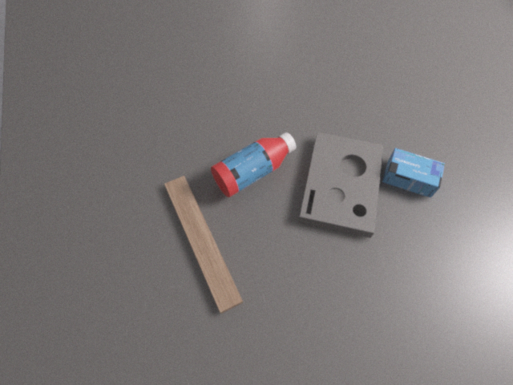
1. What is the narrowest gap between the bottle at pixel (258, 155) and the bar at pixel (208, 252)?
approximately 4 cm
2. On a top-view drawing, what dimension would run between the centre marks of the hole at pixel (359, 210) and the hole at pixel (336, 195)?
approximately 4 cm
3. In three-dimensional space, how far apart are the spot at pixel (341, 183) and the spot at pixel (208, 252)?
approximately 21 cm
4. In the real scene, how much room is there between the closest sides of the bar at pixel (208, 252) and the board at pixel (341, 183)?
approximately 12 cm
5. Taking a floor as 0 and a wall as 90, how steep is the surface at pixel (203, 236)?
approximately 0°
